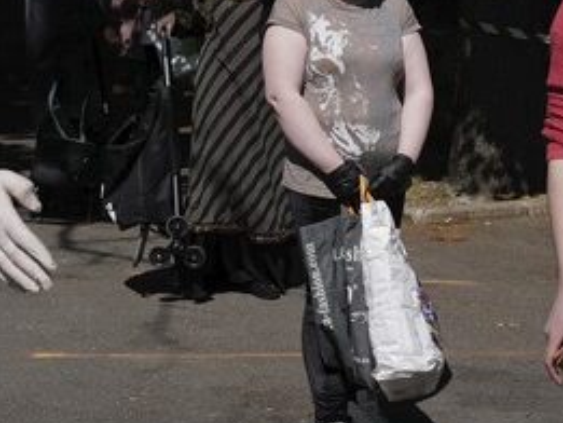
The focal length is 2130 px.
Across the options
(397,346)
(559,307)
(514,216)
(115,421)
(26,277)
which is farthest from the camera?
(514,216)

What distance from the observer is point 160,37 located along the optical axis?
35.6ft

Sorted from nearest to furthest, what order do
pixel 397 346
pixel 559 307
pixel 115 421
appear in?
pixel 559 307
pixel 397 346
pixel 115 421

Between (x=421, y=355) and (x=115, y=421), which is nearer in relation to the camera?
(x=421, y=355)

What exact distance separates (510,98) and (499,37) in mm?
385

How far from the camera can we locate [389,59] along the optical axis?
6859mm

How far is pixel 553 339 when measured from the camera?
4209mm

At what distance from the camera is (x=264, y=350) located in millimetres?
8604

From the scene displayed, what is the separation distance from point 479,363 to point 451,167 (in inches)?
192

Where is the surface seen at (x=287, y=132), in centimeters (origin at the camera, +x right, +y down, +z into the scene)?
(2, -25, 671)

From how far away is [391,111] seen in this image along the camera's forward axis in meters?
6.88

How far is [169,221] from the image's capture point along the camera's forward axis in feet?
31.8

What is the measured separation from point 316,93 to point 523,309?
10.00 ft

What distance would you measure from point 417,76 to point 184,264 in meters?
2.86

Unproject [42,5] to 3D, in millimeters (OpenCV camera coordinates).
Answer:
(-1359, -1169, 12051)

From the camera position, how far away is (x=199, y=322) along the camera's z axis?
9.19 m

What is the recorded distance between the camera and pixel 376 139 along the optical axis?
6837 mm

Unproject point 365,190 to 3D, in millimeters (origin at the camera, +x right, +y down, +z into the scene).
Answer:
(254, -62, 6421)

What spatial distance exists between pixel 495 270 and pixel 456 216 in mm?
1579

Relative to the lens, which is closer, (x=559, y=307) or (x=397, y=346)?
(x=559, y=307)

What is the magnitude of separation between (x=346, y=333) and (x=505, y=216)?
6.02 metres

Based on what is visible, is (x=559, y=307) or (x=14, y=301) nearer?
(x=559, y=307)

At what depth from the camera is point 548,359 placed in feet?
13.8
